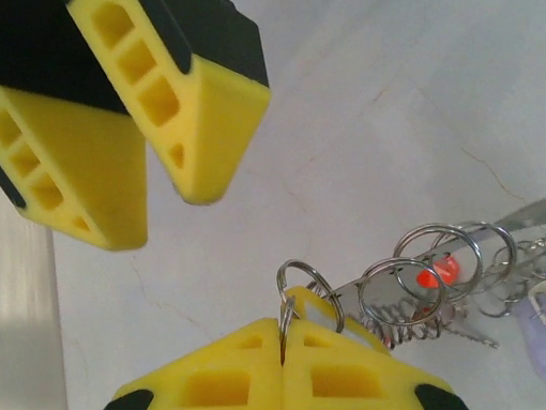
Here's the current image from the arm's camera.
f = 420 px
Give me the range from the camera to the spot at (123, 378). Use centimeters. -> 50.9cm
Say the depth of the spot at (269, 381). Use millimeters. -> 67mm
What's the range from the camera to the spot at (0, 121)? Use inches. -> 5.1in
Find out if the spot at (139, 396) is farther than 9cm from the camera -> nope
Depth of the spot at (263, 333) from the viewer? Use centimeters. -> 8.5cm
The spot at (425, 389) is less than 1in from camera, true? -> nope
